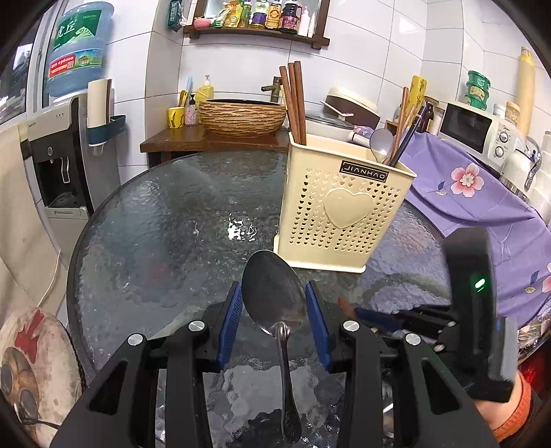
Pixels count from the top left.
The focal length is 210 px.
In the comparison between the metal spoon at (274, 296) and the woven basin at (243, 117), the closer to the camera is the metal spoon.
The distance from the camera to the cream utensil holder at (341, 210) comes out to 0.217 m.
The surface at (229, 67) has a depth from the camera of 0.864 m.
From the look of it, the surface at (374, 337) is 0.067 m from the camera.
